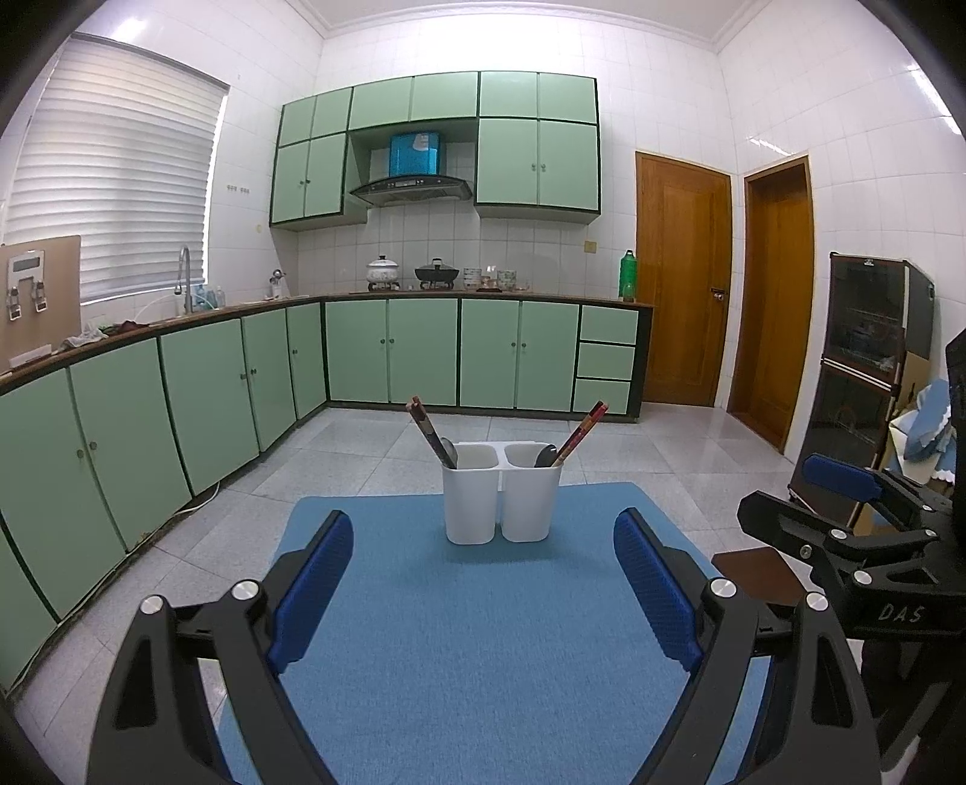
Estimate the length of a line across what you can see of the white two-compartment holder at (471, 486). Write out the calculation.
Physical size ~ 13.9 cm
Edges: (444, 493), (555, 492)
Apparent size = sqrt((555 - 444)**2 + (493 - 492)**2) = 111 px
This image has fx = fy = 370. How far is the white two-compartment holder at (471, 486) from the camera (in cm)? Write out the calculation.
Distance = focal length * physical size / apparent size = 370 * 13.9 / 111 = 46.3 cm
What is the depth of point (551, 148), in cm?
184.2
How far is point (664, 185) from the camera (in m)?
2.17
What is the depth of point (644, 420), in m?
2.34
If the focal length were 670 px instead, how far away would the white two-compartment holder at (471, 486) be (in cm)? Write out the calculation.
Distance = focal length * physical size / apparent size = 670 * 13.9 / 111 = 83.9 cm
